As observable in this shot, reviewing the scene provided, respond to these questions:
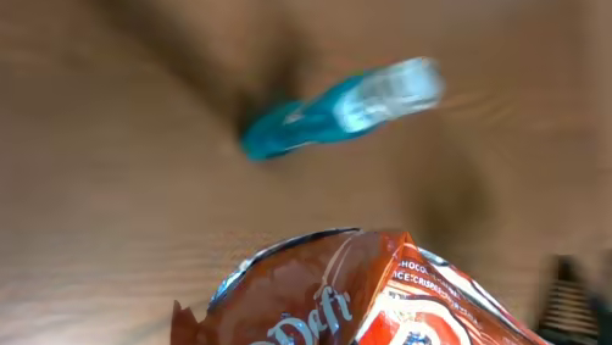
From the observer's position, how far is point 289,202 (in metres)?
0.385

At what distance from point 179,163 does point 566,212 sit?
2.252 ft

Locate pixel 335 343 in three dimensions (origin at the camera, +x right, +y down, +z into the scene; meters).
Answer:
(0.005, 0.032, 0.073)

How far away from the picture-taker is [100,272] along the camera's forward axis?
0.285m

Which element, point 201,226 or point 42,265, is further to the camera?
point 201,226

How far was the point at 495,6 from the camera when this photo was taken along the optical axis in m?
0.646

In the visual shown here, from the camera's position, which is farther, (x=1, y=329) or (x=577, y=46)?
(x=577, y=46)

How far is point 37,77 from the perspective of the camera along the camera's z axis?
0.900ft

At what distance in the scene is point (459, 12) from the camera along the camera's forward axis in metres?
0.586

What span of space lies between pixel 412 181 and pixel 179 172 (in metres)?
0.286

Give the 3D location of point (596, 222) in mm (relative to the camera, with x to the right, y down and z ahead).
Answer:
(559, 96, 780)

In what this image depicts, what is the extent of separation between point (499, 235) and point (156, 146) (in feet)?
1.623

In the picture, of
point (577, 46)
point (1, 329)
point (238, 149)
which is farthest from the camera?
point (577, 46)

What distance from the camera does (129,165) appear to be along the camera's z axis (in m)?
0.304

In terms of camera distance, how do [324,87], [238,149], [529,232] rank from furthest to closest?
[529,232], [324,87], [238,149]

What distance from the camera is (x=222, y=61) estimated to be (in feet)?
1.181

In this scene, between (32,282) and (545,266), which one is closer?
(32,282)

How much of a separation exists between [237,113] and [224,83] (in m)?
0.030

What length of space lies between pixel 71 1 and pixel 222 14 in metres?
0.125

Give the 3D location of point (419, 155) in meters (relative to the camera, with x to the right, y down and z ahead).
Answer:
(0.142, -0.021, 0.503)

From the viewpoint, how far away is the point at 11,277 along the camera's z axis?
25.4cm

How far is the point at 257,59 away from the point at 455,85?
311mm

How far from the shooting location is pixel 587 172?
30.67 inches
